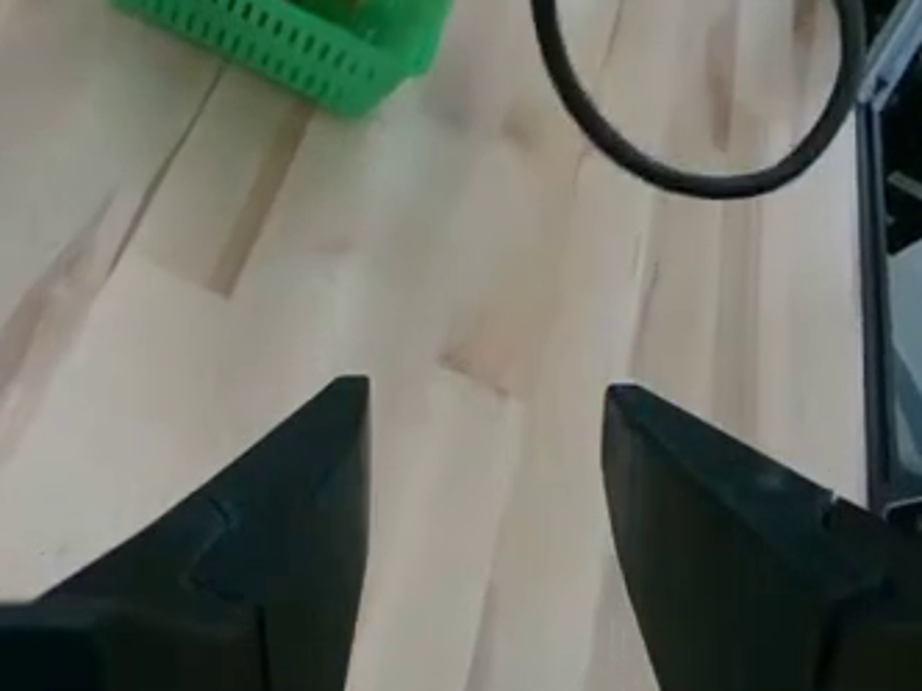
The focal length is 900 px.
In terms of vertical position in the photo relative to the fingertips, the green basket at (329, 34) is further up.
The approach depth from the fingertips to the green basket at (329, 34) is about 30 centimetres.
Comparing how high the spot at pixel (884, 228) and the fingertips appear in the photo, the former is higher.
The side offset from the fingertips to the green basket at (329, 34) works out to 5 centimetres left.
